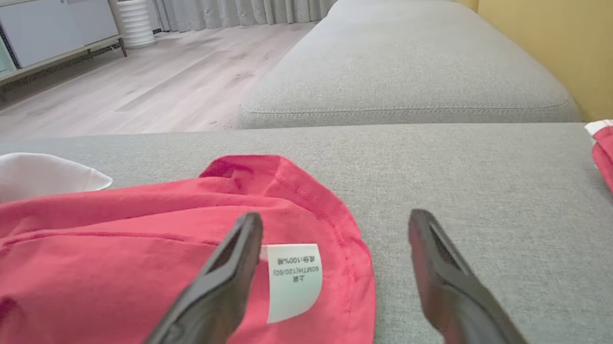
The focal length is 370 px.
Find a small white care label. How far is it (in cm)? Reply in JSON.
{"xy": [294, 279], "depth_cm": 15.8}
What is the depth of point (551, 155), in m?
0.306
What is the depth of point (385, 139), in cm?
36.3
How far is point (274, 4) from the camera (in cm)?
341.2
